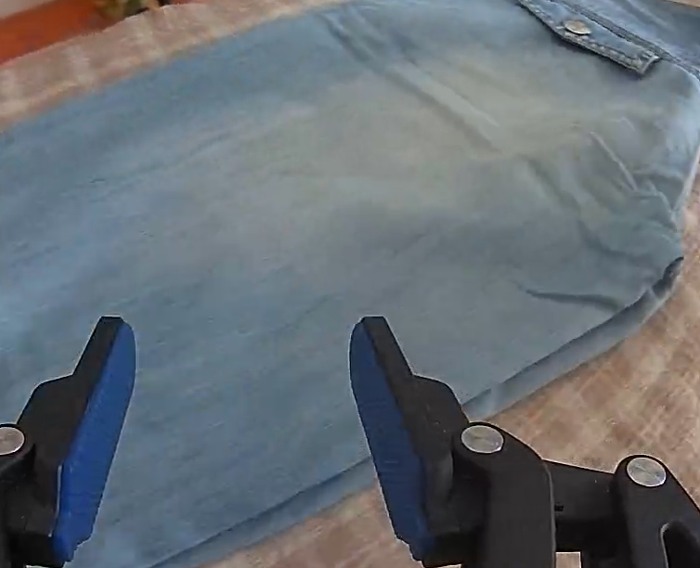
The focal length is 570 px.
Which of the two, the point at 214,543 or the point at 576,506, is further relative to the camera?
the point at 214,543

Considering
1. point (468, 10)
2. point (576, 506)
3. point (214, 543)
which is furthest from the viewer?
point (468, 10)

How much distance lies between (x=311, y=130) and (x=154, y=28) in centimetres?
14.7

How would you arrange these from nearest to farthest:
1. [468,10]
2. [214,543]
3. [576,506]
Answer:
[576,506]
[214,543]
[468,10]

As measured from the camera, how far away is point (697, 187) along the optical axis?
0.321m

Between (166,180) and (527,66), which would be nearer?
(166,180)

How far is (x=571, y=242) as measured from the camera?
0.247m

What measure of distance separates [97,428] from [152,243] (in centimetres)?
15.8

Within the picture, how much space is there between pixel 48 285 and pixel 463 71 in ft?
0.826

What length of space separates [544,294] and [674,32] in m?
0.289

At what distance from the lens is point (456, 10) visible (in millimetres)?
356

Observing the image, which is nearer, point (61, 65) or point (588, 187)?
point (588, 187)

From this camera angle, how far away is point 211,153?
26.3cm

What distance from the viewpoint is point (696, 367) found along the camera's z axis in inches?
9.64

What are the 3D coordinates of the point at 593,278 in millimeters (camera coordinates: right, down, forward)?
(109, 1, 240)

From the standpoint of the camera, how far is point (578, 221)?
253 mm

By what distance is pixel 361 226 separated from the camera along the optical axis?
0.807ft

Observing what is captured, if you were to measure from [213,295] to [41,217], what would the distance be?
0.091 m

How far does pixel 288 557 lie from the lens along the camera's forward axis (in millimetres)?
175

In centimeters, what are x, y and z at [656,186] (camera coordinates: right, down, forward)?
(16.0, -4.3, 26.4)

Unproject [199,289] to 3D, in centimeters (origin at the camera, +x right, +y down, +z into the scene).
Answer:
(-5.9, 0.3, 22.0)

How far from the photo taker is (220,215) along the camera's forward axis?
0.796ft

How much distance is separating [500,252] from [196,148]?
150mm
